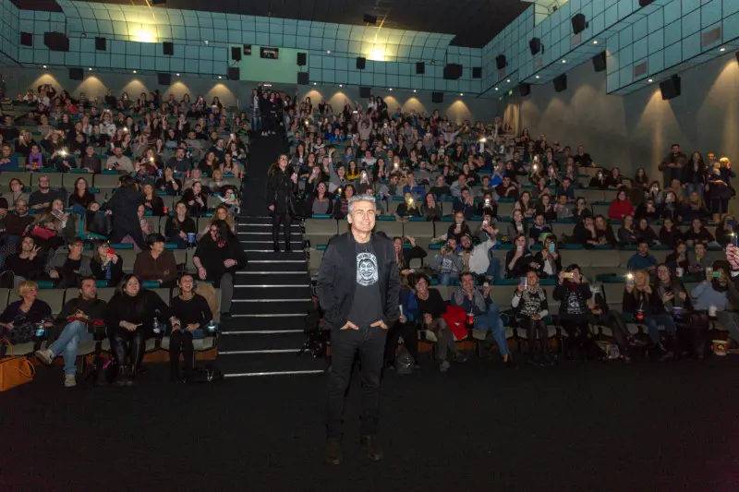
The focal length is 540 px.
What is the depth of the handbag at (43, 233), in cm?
794.9
